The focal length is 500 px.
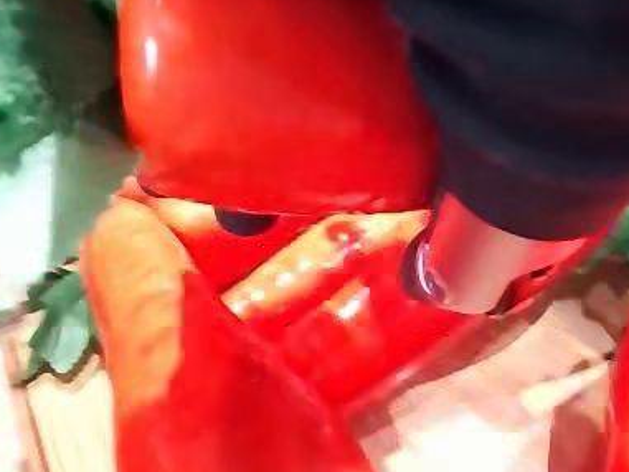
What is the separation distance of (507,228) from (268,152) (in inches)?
1.54

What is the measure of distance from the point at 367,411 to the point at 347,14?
0.508ft

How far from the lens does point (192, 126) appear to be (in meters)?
0.068

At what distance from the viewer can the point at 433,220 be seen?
0.090m

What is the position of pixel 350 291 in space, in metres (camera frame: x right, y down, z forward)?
(0.013, 0.020, 0.182)

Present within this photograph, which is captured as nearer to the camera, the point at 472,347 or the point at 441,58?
the point at 441,58

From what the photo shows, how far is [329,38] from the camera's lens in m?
0.070

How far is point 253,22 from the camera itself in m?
0.066

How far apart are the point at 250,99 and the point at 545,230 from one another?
4.9cm

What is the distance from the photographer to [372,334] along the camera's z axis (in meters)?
0.173

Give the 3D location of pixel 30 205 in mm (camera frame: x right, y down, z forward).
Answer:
(-40, -4, 68)

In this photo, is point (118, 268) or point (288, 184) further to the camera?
point (118, 268)

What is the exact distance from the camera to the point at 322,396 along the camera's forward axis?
0.153 meters

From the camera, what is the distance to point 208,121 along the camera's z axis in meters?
0.067

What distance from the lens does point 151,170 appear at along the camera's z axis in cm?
7.5

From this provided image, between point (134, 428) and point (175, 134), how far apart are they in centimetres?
8.5

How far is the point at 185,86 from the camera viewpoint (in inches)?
2.58

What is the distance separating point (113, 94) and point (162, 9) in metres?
0.016

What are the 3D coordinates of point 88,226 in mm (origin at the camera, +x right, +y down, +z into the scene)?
(-34, -1, 74)

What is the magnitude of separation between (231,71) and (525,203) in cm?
4.6

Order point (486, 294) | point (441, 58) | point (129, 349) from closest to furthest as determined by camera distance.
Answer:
point (441, 58) < point (486, 294) < point (129, 349)

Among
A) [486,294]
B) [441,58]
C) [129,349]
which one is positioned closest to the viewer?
[441,58]

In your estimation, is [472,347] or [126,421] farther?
[472,347]
